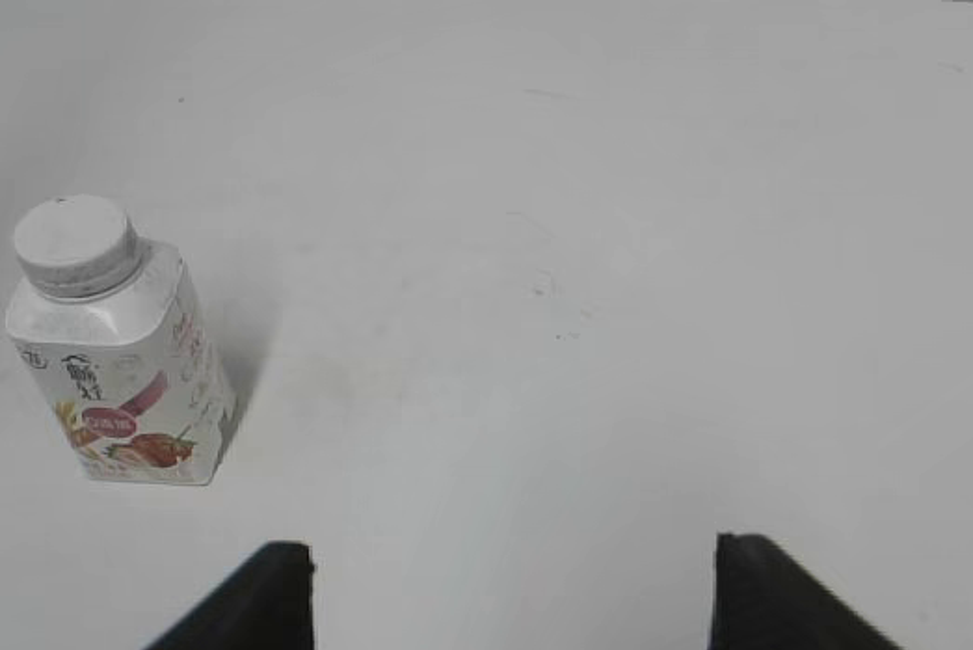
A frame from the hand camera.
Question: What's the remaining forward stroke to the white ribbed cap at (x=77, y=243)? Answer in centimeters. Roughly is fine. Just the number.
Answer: 20

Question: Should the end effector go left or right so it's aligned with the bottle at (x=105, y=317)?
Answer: left

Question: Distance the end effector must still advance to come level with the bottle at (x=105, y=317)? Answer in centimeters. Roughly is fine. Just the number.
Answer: 20

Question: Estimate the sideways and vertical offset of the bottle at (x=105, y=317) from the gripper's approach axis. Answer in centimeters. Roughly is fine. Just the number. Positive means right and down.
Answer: -14, 3

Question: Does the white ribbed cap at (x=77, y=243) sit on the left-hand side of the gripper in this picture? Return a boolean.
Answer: True

